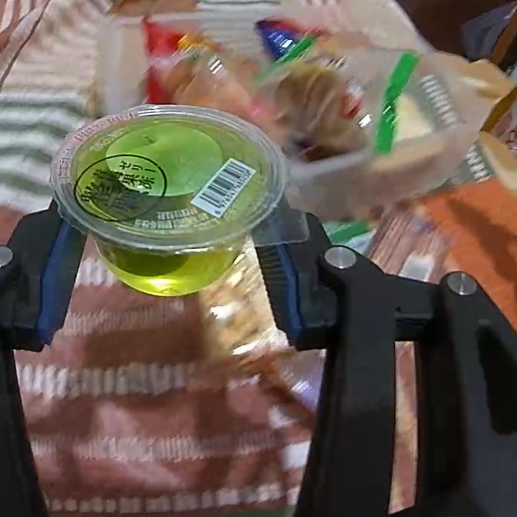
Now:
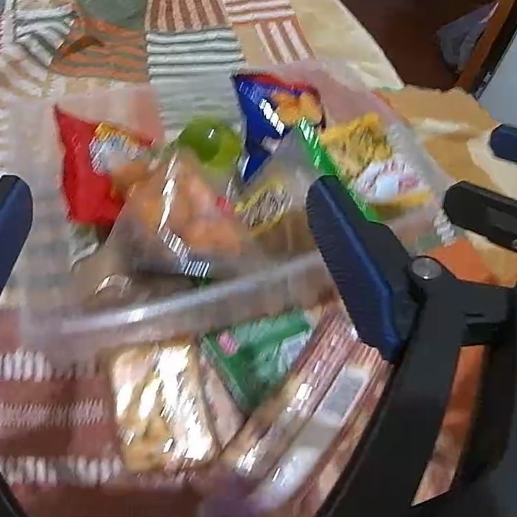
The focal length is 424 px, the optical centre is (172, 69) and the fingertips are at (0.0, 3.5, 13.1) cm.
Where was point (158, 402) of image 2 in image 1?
[240, 293]
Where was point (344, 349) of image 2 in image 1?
[408, 241]
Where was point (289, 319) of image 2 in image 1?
[350, 225]
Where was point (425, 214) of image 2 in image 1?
[459, 153]
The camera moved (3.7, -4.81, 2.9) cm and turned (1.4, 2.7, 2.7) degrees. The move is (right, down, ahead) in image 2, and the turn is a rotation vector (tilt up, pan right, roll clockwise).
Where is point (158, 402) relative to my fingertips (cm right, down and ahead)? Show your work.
In image 1: (240, 293)
Lens distortion: too large to triangulate
Estimated depth ≈ 15.5 cm
Right of the camera ≈ -0.7 cm
Down from the camera ≈ 15.8 cm
Offset = (right, down, depth) - fingertips = (-0.7, 15.8, 15.5) - (0.0, 3.5, 13.1) = (-0.7, 12.3, 2.4) cm
Would the fingertips close on that exact spot? no
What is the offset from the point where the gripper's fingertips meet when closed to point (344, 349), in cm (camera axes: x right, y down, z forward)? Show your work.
In image 1: (408, 241)
Lens distortion: too large to triangulate
Estimated depth ≈ 16.3 cm
Right of the camera ≈ 8.5 cm
Down from the camera ≈ 13.9 cm
Offset = (right, down, depth) - fingertips = (8.5, 13.9, 16.3) - (0.0, 3.5, 13.1) = (8.5, 10.4, 3.2) cm
Would the fingertips close on that exact spot? no
